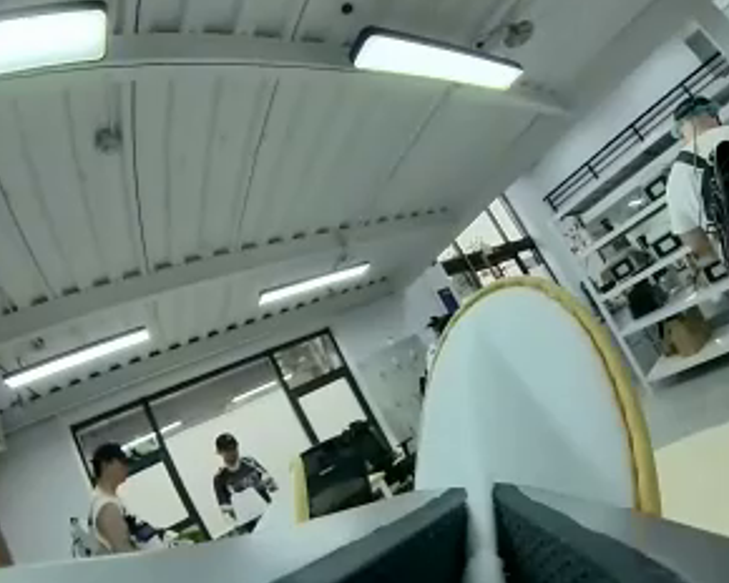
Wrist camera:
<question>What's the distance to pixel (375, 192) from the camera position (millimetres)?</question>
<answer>~3693 millimetres</answer>
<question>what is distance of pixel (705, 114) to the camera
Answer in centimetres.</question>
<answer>~105.0 centimetres</answer>
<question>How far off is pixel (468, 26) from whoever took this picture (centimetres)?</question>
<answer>~211.3 centimetres</answer>
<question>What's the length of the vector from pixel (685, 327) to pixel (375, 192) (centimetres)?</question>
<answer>~307.4 centimetres</answer>
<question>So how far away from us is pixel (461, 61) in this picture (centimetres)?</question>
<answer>~189.0 centimetres</answer>
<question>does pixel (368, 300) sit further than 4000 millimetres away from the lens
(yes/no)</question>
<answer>Yes</answer>
